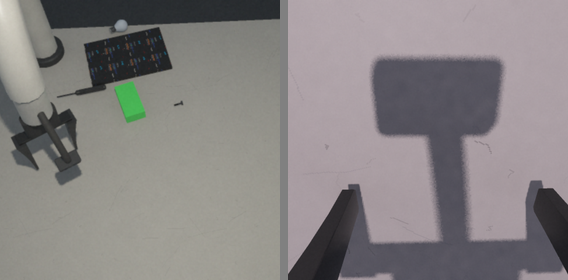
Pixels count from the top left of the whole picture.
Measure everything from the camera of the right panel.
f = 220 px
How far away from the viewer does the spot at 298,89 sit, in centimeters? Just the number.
9
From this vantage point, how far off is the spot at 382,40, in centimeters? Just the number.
8
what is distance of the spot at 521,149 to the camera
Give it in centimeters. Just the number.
10
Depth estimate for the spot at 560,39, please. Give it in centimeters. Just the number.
8
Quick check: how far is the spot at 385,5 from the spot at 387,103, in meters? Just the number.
0.03
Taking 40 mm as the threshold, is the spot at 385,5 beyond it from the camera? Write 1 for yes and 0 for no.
1
